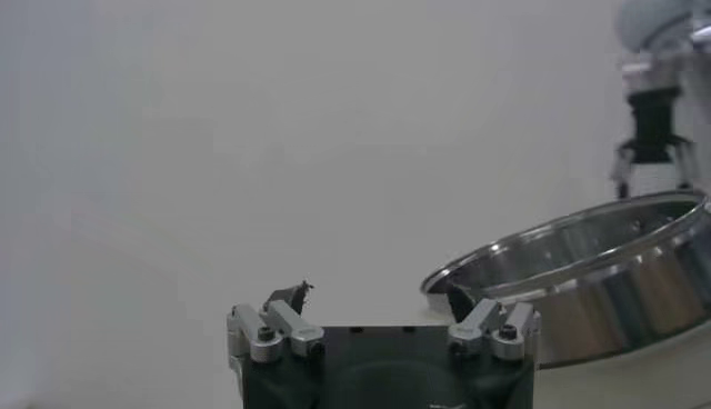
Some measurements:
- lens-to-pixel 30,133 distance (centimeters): 63.1
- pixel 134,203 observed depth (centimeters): 65.3
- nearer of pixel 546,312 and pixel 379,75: pixel 546,312
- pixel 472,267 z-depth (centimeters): 50.4
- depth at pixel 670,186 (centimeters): 84.7
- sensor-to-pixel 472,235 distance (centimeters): 75.4
